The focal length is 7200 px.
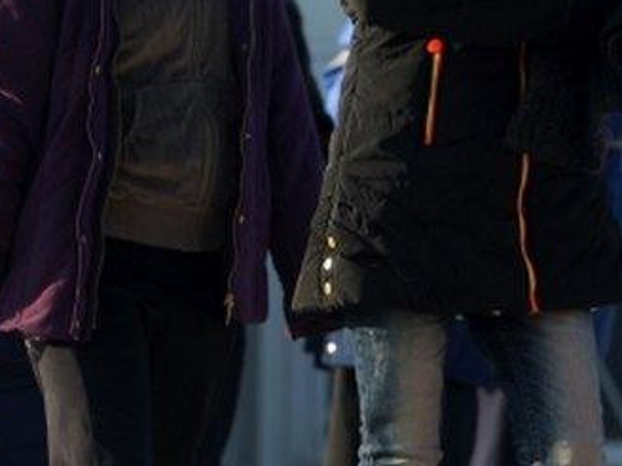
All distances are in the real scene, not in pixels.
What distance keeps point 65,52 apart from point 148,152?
23 cm

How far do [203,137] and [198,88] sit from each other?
0.26 ft

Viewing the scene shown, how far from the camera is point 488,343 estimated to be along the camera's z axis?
11156mm

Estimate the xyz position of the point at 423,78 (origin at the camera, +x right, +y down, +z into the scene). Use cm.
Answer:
(17, -23, 1089)

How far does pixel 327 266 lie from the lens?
1091cm

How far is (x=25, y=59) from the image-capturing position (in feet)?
36.7

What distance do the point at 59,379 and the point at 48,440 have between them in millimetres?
222

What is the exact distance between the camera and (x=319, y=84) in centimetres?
1871

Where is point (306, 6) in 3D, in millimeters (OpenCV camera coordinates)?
(-13, -631, 20062)

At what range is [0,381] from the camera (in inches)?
468

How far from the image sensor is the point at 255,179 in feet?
37.5

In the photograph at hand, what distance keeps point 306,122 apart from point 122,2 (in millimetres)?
578

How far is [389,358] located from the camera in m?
10.9

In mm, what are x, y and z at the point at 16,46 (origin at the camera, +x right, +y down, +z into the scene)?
(-457, -290, 11184)

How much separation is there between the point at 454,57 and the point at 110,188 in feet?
2.19

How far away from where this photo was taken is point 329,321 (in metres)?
11.1

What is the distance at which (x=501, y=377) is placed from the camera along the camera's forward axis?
11231 millimetres

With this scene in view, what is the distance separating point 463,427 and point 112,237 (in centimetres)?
355
